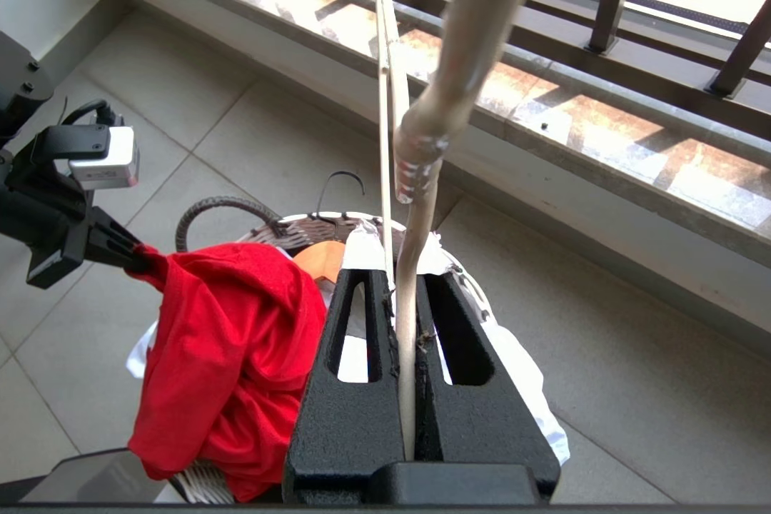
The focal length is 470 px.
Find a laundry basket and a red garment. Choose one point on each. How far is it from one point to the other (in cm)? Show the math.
Laundry basket: at (293, 230), depth ≈ 54.2 cm
Red garment: at (228, 343), depth ≈ 39.3 cm
Offset across the image ≈ 11.0 cm
Depth offset = 54.2 - 39.3 = 14.9 cm
Distance = √(offset across the image² + depth offset²) = √(11.0² + 14.9²) = 18.5 cm
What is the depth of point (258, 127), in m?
1.039
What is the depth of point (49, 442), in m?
0.914
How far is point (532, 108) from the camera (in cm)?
55.2
